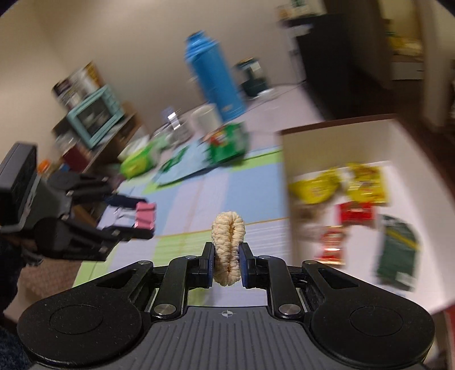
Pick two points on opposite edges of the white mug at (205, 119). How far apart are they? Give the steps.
True size ≈ 8.6 cm
Edges: (196, 124), (218, 113)
Size in pixels = √((218 − 196)² + (124 − 113)²) = 25 px
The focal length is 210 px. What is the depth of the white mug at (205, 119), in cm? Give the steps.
Depth = focal length × true size / size in pixels = 210 × 8.6 / 25 = 72.2 cm
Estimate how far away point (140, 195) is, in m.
0.63
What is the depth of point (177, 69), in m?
1.21
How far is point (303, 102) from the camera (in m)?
0.66
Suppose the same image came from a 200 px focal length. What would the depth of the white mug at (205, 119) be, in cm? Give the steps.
Depth = focal length × true size / size in pixels = 200 × 8.6 / 25 = 68.8 cm
